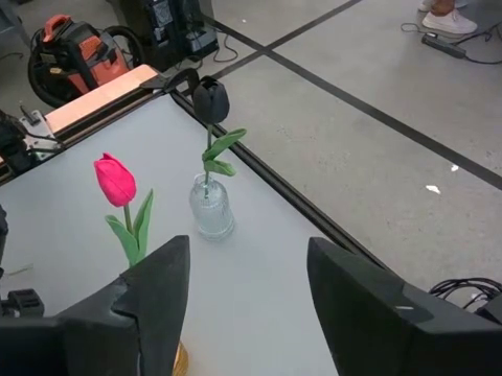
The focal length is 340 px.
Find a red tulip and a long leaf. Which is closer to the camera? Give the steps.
Red tulip: pixel (114, 175), depth ≈ 27.9 cm
Long leaf: pixel (141, 220), depth ≈ 31.3 cm
Compare the depths: 27.9 < 31.3
Closer: red tulip
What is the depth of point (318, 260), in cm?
9.6
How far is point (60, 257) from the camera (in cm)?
59.3
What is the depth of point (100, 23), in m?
2.89
